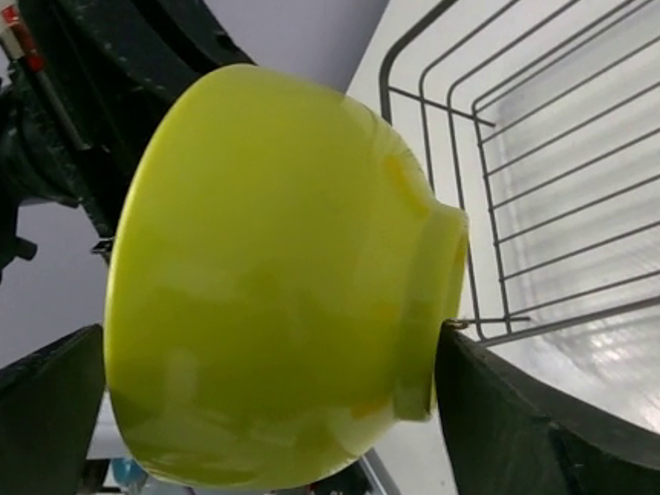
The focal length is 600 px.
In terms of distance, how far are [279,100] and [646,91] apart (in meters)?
0.380

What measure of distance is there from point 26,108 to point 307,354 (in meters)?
0.145

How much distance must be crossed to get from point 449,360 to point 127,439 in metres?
0.071

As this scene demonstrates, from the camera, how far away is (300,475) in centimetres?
13.5

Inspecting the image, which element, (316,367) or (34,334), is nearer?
(316,367)

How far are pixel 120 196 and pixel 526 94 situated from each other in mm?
395

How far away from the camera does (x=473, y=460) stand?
116mm

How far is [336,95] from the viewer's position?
141 millimetres

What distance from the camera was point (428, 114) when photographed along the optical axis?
1.997 ft

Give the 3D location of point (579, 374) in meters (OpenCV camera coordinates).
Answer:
(0.174, 0.089, 0.429)

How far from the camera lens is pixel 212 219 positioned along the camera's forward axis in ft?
0.377

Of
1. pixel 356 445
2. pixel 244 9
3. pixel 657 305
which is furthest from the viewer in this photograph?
pixel 244 9

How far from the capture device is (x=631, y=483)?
0.208 ft

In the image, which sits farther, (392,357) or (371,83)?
(371,83)

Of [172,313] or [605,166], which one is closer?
[172,313]

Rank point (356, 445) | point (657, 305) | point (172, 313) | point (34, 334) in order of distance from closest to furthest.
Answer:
point (172, 313) < point (356, 445) < point (657, 305) < point (34, 334)

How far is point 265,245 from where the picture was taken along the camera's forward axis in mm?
116

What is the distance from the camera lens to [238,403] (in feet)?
0.391

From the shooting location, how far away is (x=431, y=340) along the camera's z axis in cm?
13.0

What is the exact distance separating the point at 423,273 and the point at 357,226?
0.061 ft

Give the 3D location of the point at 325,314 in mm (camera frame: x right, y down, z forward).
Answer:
(-1, 13, 119)

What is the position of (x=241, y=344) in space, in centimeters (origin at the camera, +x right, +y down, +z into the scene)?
(-1.7, 1.9, 11.7)

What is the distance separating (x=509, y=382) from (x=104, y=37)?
0.497ft
